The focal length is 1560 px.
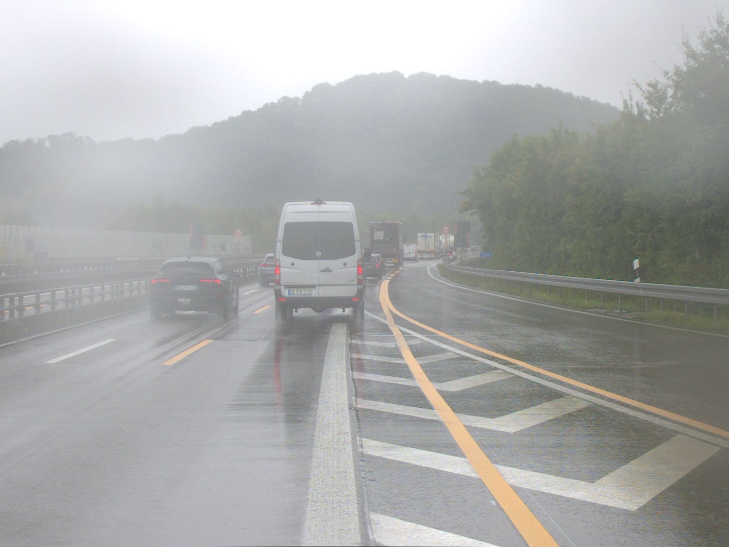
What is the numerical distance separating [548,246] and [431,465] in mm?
65132

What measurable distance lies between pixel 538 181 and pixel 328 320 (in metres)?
43.5

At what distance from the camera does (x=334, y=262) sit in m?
33.3

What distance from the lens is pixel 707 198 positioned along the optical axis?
4386cm

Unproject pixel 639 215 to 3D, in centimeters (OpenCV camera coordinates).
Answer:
(973, -204, 5550)

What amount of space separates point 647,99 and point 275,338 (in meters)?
26.2

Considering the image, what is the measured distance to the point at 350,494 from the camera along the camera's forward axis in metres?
9.92

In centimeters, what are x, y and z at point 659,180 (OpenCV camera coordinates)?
(1010, -317, 5353)

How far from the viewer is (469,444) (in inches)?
499

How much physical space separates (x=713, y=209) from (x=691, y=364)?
18.7m

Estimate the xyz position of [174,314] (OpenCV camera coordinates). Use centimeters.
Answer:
(-424, 91, 3479)

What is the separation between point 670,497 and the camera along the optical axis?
389 inches

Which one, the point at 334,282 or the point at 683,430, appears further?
the point at 334,282

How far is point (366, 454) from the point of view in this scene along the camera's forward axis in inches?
468

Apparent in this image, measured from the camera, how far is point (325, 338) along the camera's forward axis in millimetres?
33312

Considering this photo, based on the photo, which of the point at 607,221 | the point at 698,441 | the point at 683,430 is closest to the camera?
the point at 698,441

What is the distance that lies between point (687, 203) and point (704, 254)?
12.3 feet

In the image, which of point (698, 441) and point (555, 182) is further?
point (555, 182)

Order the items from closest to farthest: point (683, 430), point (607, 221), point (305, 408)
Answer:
1. point (683, 430)
2. point (305, 408)
3. point (607, 221)

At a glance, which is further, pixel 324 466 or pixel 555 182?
pixel 555 182

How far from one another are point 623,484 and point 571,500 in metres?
0.65

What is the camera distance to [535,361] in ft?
72.1

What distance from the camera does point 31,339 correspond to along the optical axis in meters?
26.1
